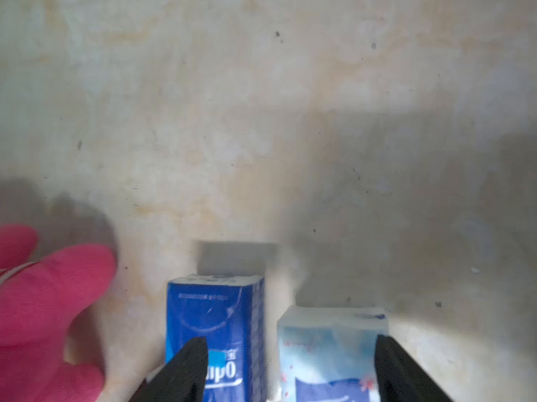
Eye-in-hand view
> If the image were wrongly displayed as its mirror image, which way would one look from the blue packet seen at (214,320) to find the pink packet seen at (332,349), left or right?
left
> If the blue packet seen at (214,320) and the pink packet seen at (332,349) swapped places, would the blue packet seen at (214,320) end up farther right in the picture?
yes
